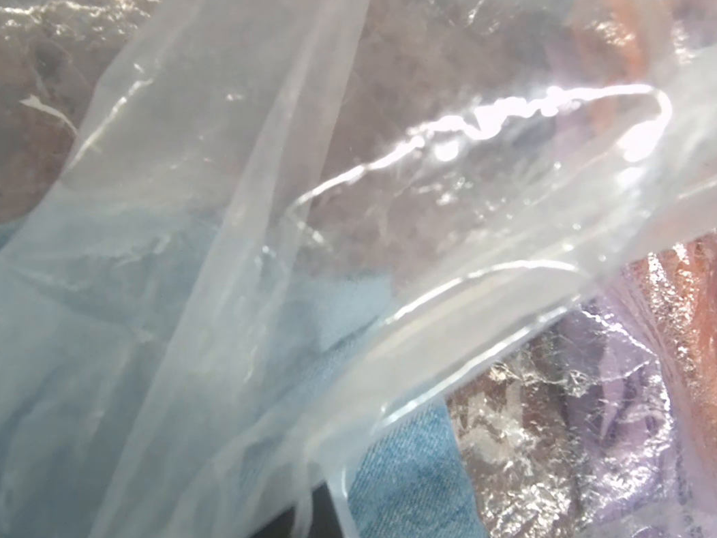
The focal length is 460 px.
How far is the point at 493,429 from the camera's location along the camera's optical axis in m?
0.22

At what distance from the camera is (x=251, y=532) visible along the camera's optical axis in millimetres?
77

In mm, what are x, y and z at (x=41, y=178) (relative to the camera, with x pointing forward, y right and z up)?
(125, -96, 26)

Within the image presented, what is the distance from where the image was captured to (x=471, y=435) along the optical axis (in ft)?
0.69

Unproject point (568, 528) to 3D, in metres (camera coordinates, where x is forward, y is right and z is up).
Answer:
(0.228, 0.090, -0.106)

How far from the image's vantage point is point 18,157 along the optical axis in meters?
0.12

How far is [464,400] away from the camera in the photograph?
0.687 feet

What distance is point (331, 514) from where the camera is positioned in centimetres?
8.2

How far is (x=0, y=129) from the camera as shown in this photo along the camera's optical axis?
0.12 meters

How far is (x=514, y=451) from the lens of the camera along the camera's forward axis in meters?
0.22

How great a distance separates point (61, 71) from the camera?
130 mm

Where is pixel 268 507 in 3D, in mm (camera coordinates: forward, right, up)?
(82, -17, -39)
